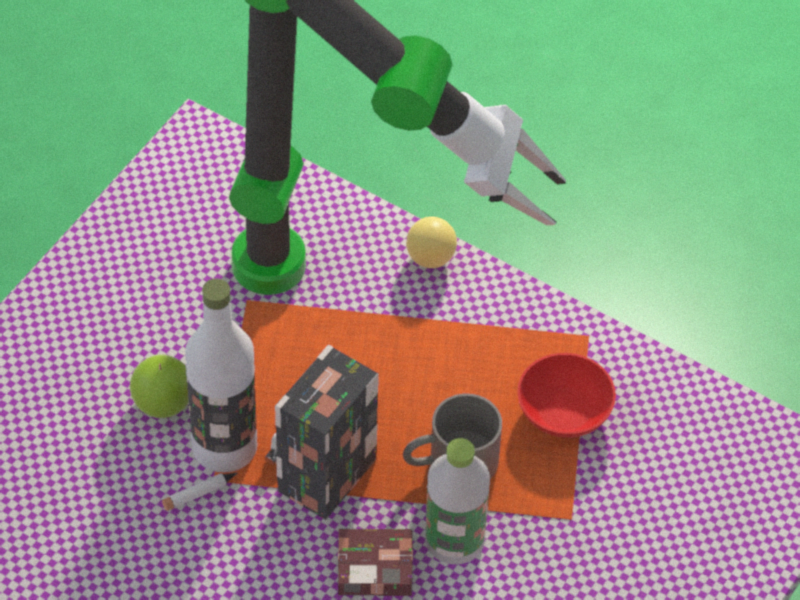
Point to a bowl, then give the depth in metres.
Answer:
[566, 394], 3.349 metres

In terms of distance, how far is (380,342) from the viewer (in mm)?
3394

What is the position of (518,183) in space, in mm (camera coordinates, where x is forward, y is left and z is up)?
(4699, -196, 193)

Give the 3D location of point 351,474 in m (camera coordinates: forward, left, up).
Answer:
(3.242, 0.055, -0.199)

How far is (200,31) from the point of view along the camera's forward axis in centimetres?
488.7

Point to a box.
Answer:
[375,562]

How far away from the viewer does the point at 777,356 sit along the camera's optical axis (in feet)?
14.762

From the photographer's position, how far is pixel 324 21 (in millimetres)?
2996

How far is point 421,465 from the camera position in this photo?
326.7 cm

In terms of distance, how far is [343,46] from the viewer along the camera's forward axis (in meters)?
2.999

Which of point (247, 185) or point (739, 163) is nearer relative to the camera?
point (247, 185)

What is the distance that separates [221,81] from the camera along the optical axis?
4.820 meters

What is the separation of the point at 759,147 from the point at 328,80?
2.413 feet

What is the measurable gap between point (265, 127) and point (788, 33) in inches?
75.23

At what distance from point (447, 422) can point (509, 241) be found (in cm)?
136.3

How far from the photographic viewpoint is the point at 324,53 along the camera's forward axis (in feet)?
15.952

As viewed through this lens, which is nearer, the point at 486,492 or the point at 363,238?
the point at 486,492

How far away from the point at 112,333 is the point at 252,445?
24.9 centimetres

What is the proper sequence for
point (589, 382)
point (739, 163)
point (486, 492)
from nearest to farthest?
1. point (486, 492)
2. point (589, 382)
3. point (739, 163)
